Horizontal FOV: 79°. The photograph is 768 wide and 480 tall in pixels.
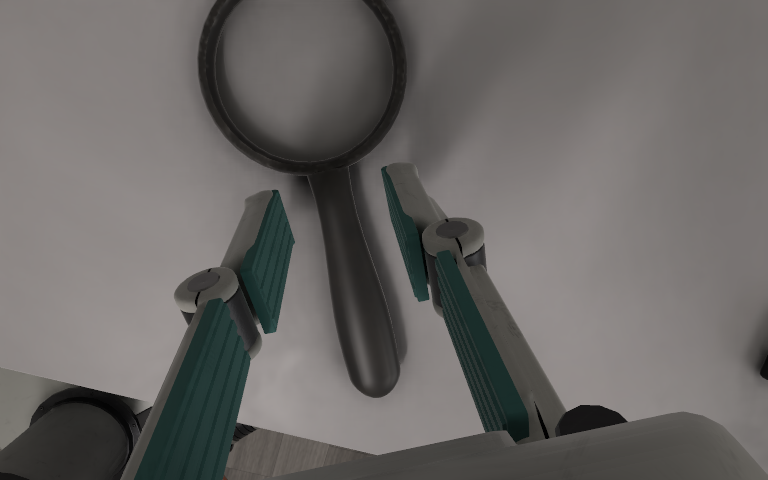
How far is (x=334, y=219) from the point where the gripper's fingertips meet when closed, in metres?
0.027

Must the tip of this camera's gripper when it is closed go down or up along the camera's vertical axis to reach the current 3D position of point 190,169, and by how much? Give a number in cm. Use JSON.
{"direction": "up", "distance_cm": 2.6}

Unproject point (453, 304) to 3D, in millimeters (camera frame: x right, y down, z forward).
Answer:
(16, 14, 105)

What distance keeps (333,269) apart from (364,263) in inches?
0.54

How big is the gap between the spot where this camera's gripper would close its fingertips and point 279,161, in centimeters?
4.4

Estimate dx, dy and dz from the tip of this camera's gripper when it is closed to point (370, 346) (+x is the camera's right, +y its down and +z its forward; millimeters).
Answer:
(11, 52, 35)

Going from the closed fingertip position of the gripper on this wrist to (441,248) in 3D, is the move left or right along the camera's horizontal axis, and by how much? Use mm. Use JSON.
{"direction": "right", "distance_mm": 32}

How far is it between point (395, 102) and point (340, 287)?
81 mm

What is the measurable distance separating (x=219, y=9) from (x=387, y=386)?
17.1 cm

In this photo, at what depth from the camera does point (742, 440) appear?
24.4 cm

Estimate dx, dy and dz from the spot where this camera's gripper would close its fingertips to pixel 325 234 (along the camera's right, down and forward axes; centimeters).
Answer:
(-0.8, 0.3, 3.0)

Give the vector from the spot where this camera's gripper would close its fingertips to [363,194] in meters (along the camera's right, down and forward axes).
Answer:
(0.008, -0.015, 0.040)

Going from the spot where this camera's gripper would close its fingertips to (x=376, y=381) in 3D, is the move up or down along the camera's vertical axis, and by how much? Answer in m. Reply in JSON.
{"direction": "down", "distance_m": 0.068}

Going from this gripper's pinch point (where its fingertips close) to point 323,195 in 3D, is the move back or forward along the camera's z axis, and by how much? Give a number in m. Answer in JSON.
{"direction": "forward", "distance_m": 0.025}

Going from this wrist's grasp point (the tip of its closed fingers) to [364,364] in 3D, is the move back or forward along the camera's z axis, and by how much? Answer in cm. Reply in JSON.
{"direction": "forward", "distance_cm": 3.7}

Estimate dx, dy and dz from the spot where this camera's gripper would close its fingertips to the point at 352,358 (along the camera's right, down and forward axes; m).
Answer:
(0.003, 0.058, 0.037)

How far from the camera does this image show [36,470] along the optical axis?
65.7 centimetres

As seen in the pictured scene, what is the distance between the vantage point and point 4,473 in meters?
0.634

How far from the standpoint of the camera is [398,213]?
5.70 inches

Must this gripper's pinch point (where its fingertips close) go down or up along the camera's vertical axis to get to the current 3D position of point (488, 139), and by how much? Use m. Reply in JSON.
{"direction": "up", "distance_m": 0.040}
